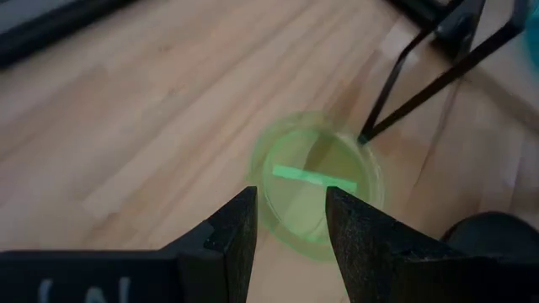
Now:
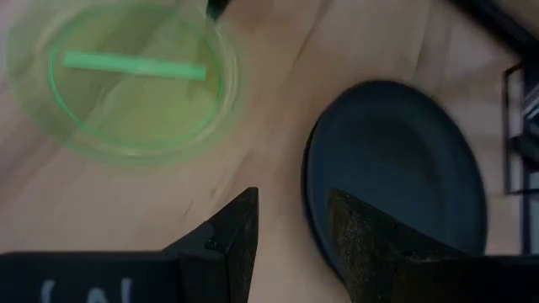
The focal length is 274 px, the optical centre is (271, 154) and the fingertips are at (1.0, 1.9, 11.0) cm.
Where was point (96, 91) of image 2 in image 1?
[290, 194]
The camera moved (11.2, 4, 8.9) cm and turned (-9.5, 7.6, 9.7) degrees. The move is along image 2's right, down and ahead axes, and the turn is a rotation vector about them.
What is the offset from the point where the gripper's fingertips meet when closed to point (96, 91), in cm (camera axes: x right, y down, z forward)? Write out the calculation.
In image 1: (290, 194)
Lens distortion: small
Without the rotation = (290, 194) rotated by (9.5, -7.6, -9.7) degrees = (256, 148)
Parallax in x = 256 - 96 = 160 px
Pixels from centre = 256 - 271 = -15 px
Depth = (focal length · move right - pixels from centre · move ahead) / parallax = (274 · 11.2 - (-15) · 8.9) / 160 = (3068.8 - (-133.5)) / 160 = 3202.3 / 160 = 20.0 cm
Right of the camera ≈ -13.0 cm
Down from the camera ≈ -4.7 cm
From the fingertips = (right, down, depth) - fingertips = (-13.0, -4.7, 20.0) - (1.0, 1.9, 11.0) = (-14.0, -6.6, 9.0) cm
Between the fingers? no
